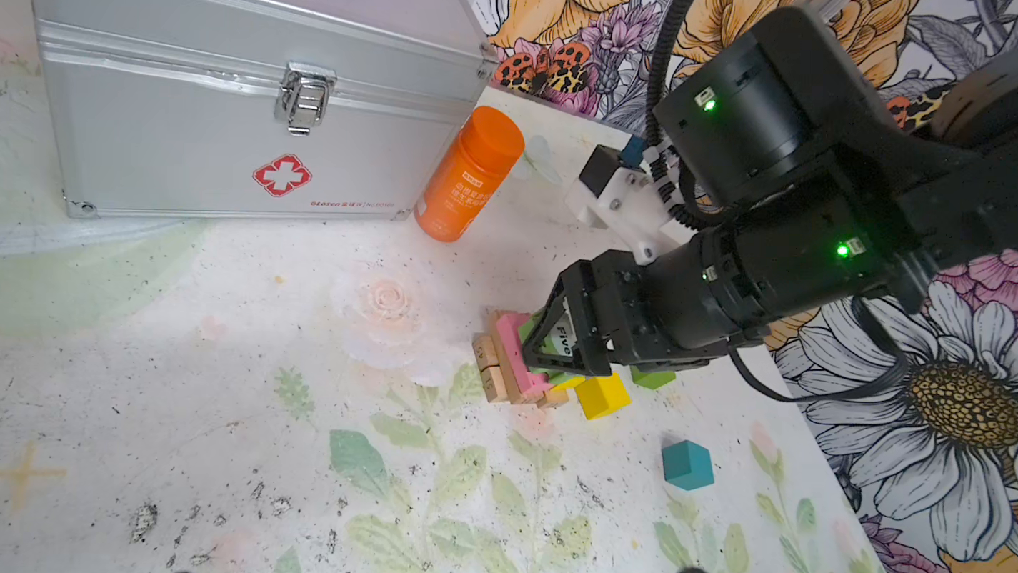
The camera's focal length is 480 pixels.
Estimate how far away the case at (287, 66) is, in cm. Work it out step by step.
True span ≈ 25.0 cm
Edge pixels: (42, 66), (493, 66)
Apparent span = 493 - 42 = 451 px
Depth = focal length * true span / apparent span = 480 * 25.0 / 451 = 26.6 cm
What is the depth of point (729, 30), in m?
0.708
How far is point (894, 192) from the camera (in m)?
0.188
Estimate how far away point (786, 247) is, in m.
0.226
